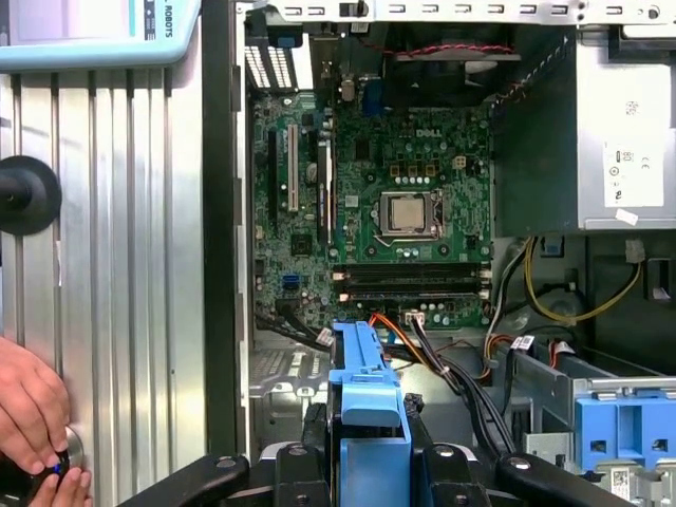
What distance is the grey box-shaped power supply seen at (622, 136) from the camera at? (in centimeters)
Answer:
29 cm
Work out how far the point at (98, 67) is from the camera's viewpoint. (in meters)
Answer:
0.41 m
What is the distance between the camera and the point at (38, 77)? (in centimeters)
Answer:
44 cm
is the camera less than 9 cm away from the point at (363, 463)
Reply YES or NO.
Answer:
NO
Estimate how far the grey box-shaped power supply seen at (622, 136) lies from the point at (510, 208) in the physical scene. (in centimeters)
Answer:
12 cm
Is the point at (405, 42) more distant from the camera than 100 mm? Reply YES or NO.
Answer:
YES
